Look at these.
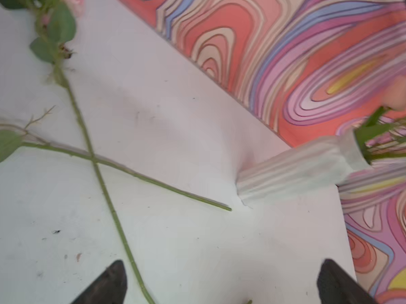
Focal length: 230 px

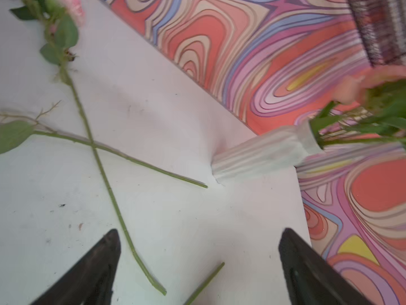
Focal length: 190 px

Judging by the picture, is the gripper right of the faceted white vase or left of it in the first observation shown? left
